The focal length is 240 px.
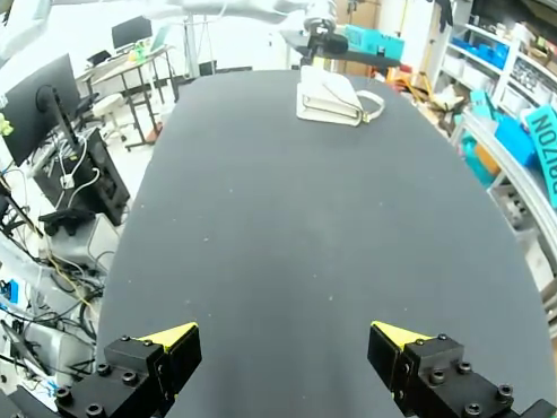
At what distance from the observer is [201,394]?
167 mm

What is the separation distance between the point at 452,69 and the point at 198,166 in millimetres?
3720

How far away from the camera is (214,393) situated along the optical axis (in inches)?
6.65

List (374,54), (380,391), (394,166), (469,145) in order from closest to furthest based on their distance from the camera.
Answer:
1. (380,391)
2. (394,166)
3. (374,54)
4. (469,145)

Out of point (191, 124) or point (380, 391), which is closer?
point (380, 391)

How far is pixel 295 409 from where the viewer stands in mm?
162

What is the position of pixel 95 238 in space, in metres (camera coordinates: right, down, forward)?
(-0.819, 0.105, 0.835)

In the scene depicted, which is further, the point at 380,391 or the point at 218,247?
the point at 218,247

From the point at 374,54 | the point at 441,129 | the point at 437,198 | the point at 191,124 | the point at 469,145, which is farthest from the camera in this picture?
the point at 441,129

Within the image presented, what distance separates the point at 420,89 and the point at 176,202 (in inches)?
153.42

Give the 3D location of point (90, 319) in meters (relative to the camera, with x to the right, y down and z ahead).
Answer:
(-0.851, 0.457, 0.739)

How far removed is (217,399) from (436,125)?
2801mm

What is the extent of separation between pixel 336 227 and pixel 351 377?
0.18 metres

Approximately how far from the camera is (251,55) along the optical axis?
2713 millimetres

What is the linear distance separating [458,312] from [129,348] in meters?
0.33

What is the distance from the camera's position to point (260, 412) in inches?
6.26

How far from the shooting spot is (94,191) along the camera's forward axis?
1.01 meters

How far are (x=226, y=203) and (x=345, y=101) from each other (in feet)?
1.11

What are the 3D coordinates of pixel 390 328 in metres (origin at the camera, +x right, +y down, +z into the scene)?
(0.052, 0.054, 0.092)

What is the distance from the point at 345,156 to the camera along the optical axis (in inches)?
15.95

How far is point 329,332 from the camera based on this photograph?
0.700ft

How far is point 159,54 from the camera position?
4.729ft

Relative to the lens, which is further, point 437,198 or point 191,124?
point 191,124
